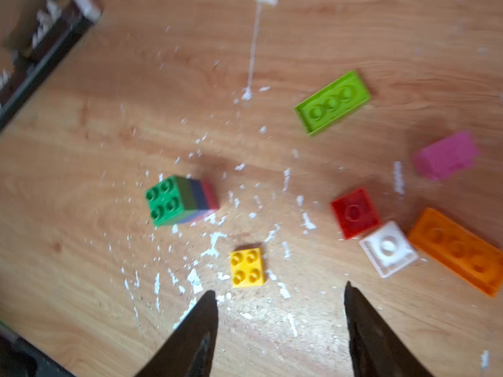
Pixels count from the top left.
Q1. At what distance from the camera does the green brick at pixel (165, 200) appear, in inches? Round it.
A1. 7 inches

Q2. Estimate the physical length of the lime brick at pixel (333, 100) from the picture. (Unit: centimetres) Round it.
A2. 7 centimetres

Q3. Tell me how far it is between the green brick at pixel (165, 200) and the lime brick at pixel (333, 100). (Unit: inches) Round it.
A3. 7 inches

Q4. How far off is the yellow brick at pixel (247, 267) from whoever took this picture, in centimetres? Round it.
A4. 21 centimetres

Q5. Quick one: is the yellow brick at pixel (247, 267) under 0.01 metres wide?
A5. no

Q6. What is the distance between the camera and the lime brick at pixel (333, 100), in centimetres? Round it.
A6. 21 centimetres

